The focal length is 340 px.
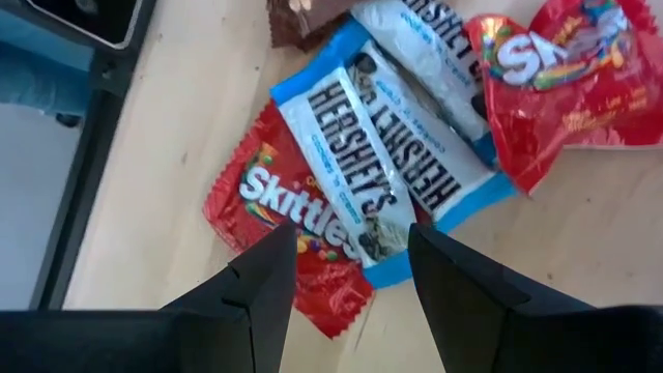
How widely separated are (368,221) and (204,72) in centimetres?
10.6

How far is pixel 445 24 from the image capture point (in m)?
0.124

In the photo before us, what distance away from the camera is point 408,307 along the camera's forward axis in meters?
0.135

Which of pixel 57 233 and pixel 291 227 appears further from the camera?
pixel 57 233

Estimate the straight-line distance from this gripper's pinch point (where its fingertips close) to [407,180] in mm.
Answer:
31

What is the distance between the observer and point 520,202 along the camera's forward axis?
12.7 cm

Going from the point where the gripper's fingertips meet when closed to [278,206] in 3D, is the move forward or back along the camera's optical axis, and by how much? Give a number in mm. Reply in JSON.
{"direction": "forward", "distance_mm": 30}

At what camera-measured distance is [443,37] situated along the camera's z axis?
12.3 cm

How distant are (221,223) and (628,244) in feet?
0.515

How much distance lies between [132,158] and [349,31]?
0.121m

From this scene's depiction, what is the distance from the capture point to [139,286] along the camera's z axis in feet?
0.532

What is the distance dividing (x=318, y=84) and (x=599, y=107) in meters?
0.093

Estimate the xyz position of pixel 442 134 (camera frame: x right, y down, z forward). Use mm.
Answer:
(41, -18, 121)

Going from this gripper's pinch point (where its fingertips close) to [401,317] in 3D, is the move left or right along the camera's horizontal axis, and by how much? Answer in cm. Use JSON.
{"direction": "right", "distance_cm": 1.8}

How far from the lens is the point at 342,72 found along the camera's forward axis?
4.93 inches

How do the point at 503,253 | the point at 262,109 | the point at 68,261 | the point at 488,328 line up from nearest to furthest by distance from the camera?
the point at 488,328
the point at 503,253
the point at 262,109
the point at 68,261

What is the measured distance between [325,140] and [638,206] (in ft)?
0.377

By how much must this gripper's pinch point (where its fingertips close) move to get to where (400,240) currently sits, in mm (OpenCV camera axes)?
(15, 2, 12)

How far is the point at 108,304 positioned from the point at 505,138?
190mm

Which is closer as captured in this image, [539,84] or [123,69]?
[539,84]

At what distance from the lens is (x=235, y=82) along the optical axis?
0.156 metres

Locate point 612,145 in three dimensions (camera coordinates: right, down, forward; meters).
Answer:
(0.101, -0.014, 0.119)

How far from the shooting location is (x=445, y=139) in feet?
0.396

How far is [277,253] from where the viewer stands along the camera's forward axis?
8.1 centimetres

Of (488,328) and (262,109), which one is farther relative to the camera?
(262,109)

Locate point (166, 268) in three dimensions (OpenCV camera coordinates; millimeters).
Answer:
(-78, 40, 159)

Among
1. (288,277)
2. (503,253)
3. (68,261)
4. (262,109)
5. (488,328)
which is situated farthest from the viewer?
(68,261)
